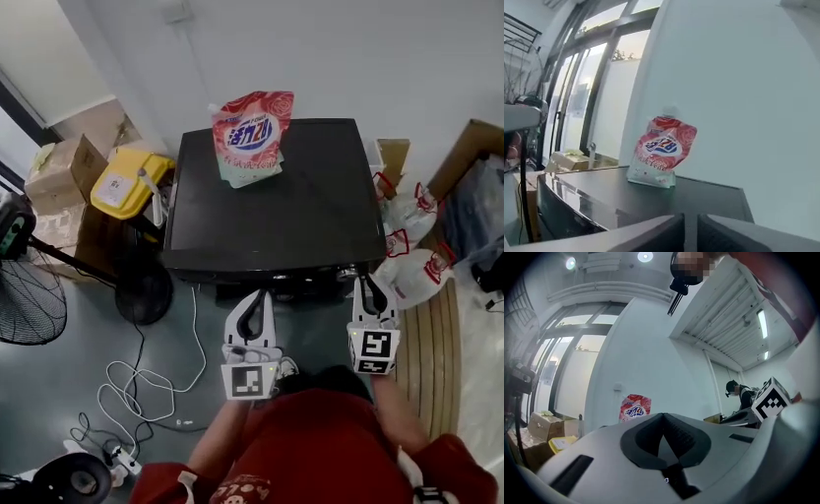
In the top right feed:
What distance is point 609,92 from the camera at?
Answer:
1952 millimetres
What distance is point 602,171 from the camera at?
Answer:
555 millimetres
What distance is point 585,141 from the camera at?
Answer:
1999 millimetres
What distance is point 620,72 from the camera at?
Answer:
1934 millimetres
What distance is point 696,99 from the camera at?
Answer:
1012 millimetres
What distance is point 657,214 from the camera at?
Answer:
270 millimetres
